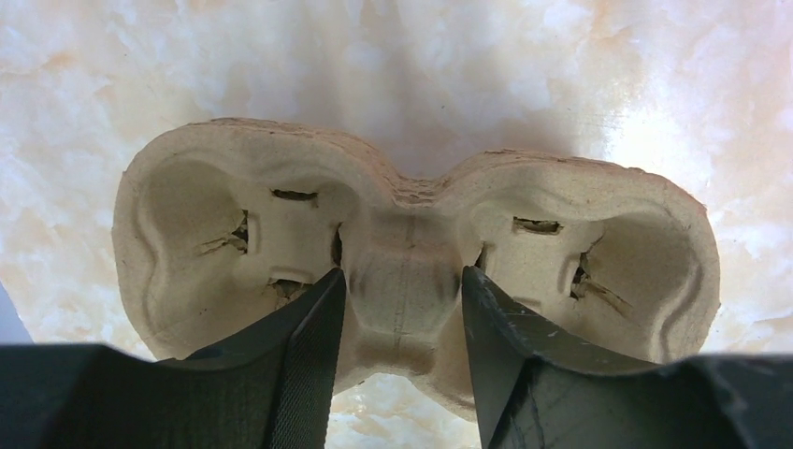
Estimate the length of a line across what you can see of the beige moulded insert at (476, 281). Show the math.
Actual size ≈ 21.4 cm
Endpoints: (113, 240), (716, 309)
Apparent size = √((716 - 113)² + (309 - 240)²) = 607 px
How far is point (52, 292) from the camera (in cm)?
25.2
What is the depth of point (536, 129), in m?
0.200
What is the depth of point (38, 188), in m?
0.229
